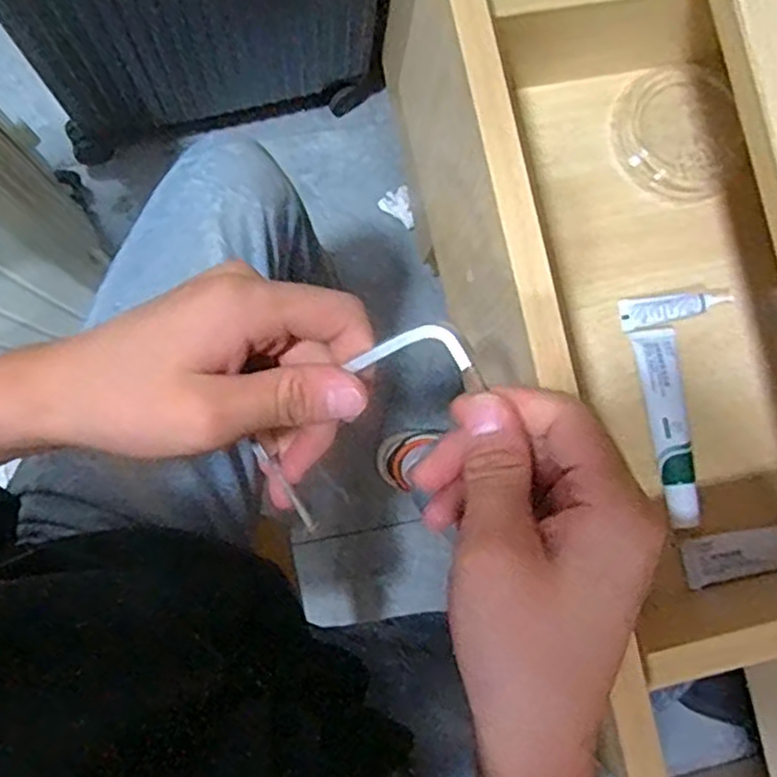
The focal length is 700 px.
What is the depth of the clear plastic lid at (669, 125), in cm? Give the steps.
Opposite edges: (680, 64), (680, 203)
True size: about 8.9 cm
Size in pixels = 203 - 64 = 139 px
Depth = focal length * true size / size in pixels = 700 * 8.9 / 139 = 44.8 cm
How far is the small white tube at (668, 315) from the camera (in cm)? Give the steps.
Opposite edges: (619, 317), (733, 298)
True size: about 7.2 cm
Size in pixels = sqrt((733 - 619)^2 + (317 - 298)^2) = 116 px
Depth = focal length * true size / size in pixels = 700 * 7.2 / 116 = 43.4 cm
